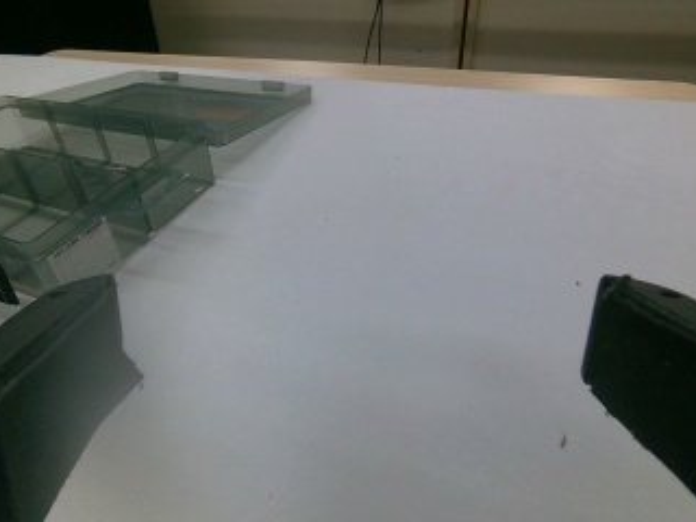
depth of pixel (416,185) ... 28.6 cm
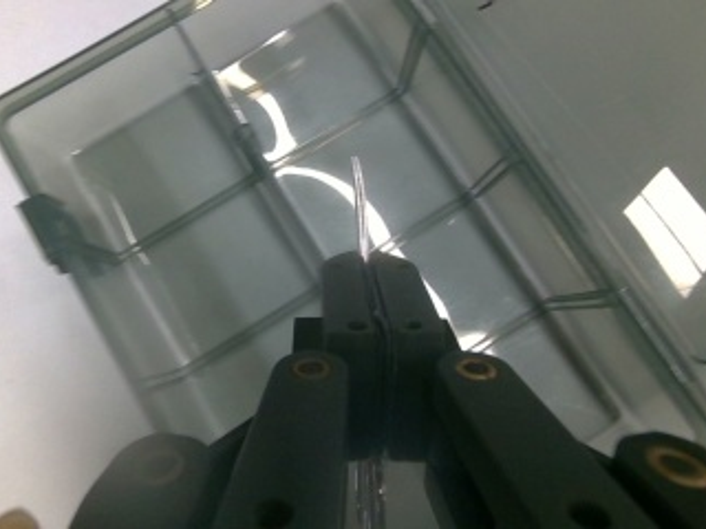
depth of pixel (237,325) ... 17.1 cm
